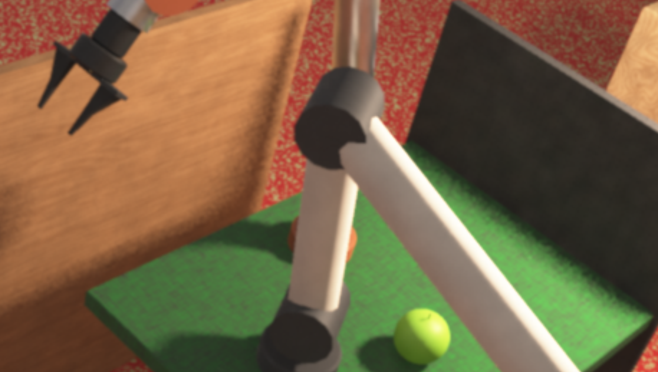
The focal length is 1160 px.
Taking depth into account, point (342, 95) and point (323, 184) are 0.12 metres apart.
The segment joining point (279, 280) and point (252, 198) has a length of 0.71 metres.
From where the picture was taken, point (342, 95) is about 1.28 metres away.
